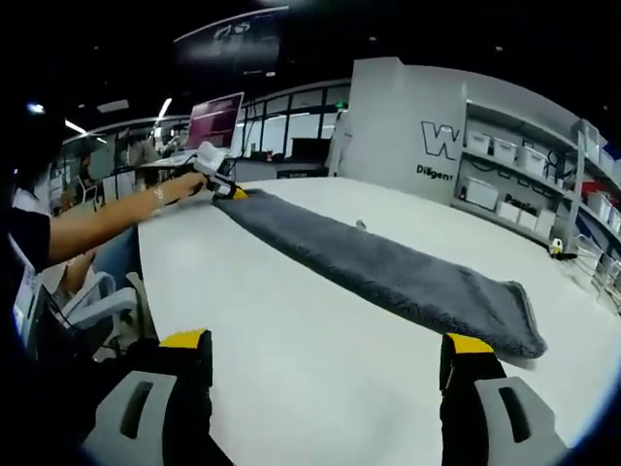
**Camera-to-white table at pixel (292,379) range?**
Roughly 12.8cm.

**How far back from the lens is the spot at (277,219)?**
Roughly 40.4cm.

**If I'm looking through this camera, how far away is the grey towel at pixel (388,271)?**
Roughly 26.7cm.

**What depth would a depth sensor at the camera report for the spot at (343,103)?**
Roughly 330.1cm.

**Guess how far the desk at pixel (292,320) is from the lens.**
Roughly 18.6cm.

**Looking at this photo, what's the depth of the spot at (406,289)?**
Roughly 22.9cm.

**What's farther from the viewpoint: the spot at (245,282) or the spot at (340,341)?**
The spot at (245,282).

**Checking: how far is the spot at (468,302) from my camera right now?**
Roughly 20.7cm.

